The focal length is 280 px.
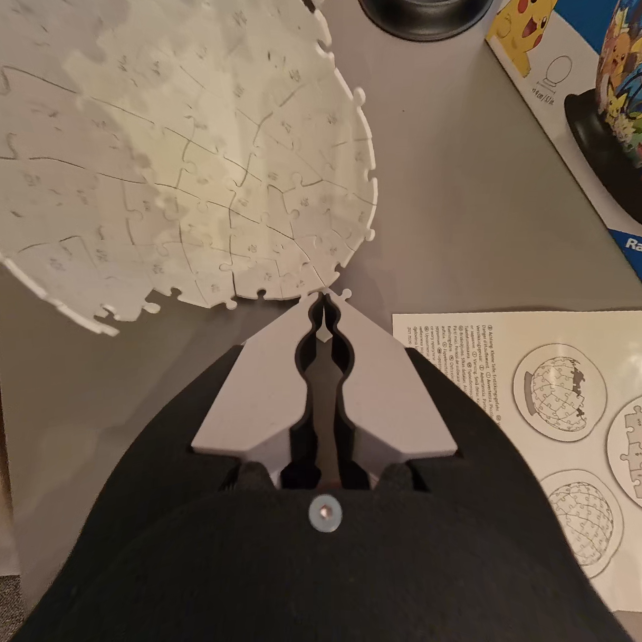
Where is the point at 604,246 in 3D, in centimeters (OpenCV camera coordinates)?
(16.2, -4.3, 15.8)

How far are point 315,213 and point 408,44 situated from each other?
0.454 ft

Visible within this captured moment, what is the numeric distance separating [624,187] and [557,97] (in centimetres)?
6.1

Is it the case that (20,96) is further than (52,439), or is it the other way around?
(52,439)

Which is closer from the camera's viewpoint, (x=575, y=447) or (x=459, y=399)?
(x=459, y=399)

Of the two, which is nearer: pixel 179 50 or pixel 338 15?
pixel 179 50

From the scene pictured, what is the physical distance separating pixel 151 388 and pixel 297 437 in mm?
129

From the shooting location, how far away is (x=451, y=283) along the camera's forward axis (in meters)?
0.160

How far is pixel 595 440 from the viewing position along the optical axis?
144 mm

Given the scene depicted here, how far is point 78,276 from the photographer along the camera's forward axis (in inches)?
3.90

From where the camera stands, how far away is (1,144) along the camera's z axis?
0.086 meters

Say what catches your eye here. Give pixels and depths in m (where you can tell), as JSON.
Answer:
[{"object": "white instruction sheet", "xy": [531, 403], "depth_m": 0.148}, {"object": "black ring stand", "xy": [423, 12]}]

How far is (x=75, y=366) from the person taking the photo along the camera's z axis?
0.165 m

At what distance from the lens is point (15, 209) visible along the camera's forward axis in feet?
0.284

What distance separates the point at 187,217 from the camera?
0.154m

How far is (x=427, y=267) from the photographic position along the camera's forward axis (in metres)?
0.162

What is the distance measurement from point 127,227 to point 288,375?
110 mm

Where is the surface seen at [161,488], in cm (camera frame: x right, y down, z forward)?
(-3.2, 3.4, 5.7)
